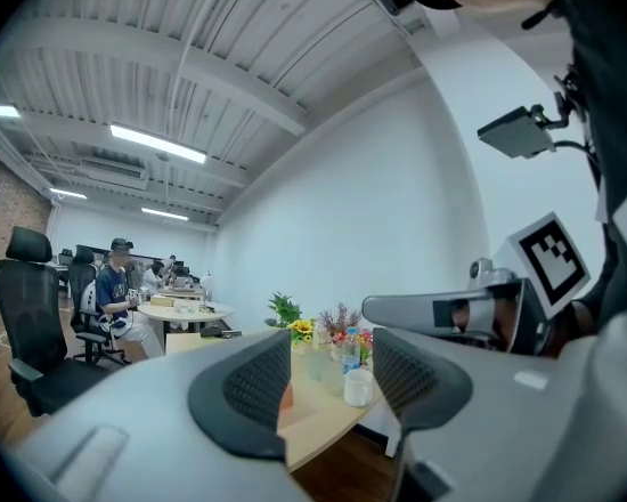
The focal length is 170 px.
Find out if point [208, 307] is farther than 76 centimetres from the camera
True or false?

True

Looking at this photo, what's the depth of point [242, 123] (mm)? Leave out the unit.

2136

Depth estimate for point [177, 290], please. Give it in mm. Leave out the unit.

2843

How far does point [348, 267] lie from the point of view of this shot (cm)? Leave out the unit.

142.4

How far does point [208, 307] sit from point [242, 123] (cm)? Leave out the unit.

250.0

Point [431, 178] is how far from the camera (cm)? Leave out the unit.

97.5

